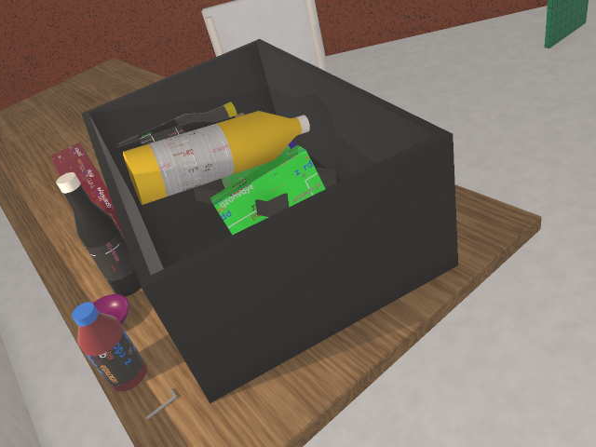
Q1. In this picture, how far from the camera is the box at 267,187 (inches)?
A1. 32.4 inches

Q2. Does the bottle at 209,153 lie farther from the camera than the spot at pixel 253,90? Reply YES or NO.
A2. NO

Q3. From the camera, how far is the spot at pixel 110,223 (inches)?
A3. 30.9 inches

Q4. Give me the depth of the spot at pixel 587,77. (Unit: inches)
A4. 98.7 inches

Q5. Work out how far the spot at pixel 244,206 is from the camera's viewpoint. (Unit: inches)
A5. 32.3 inches

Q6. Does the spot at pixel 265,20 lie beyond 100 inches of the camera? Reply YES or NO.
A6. NO

